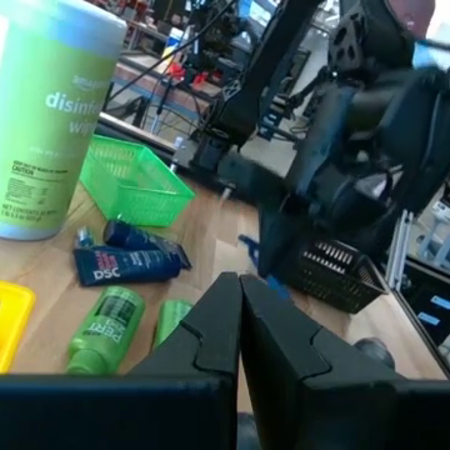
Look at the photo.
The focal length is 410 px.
<question>Suppose the green basket at (140, 194) doesn't move. Would the green bottle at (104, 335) have to travel farther from the camera or closer to the camera to reach it?</question>
<answer>Farther</answer>
<question>up or down in the image to move the gripper away from the green bottle?</question>
<answer>Up</answer>
<question>Without touching the camera, which way should the green basket at (140, 194) be moved sideways so that it's centred horizontally in the frame?</question>
<answer>Right</answer>
<question>To get the green basket at (140, 194) onto the green bottle, is the required image direction down or up?</question>
<answer>Down</answer>
<question>Should the green bottle be slid right or left to be centred horizontally, assuming the camera doesn't move?</question>
<answer>Right</answer>
